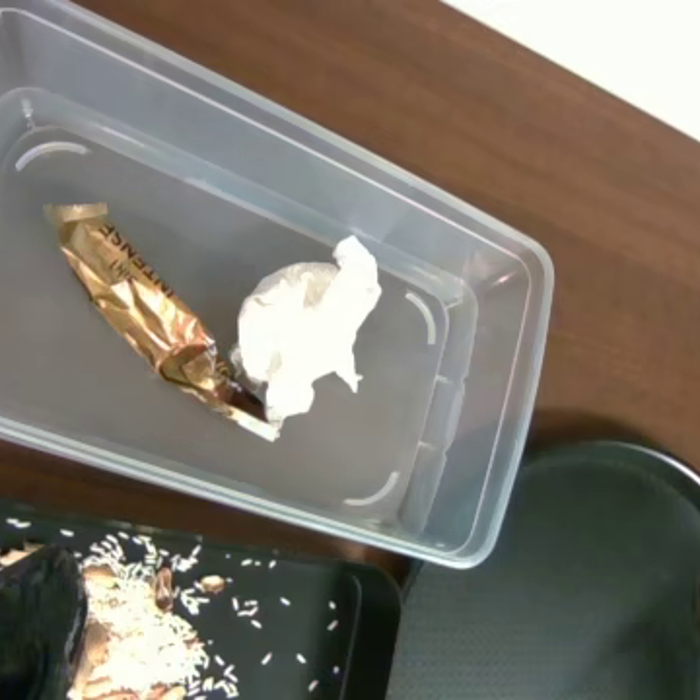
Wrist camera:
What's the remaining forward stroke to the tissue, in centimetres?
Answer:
Approx. 26.8 centimeters.
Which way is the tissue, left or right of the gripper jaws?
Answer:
Left.
